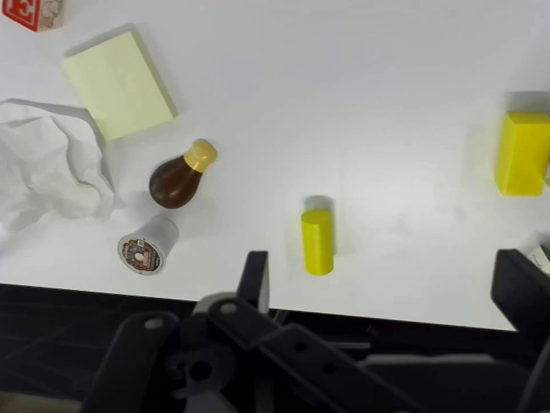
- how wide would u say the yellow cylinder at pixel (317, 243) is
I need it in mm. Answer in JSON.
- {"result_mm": 28}
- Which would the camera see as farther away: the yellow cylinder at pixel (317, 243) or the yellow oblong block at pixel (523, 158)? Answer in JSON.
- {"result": "yellow cylinder"}
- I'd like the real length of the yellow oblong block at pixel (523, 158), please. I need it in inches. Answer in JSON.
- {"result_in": 2.5}
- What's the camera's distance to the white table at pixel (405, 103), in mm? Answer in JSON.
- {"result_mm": 343}
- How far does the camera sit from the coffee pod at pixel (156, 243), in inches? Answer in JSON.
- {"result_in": 15.8}
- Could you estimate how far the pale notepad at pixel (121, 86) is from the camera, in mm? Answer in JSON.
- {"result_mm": 361}
